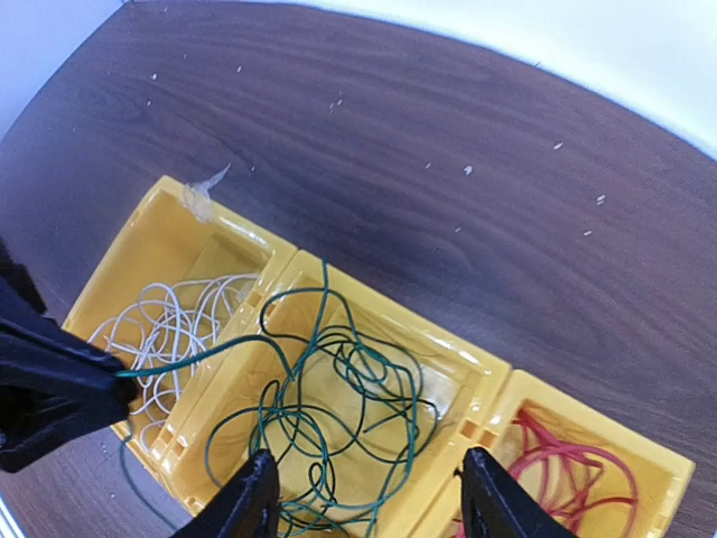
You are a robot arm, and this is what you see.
Prompt: In the approach direction, what's the distance between the fingertips and the yellow tray @ (163, 246)? [mm]
Response: Close to 170 mm.

Prompt: In the gripper frame, what is the left/right and up/down move toward the yellow tray @ (163, 246)? [mm]
Response: Move the gripper 147 mm left and 1 mm up.

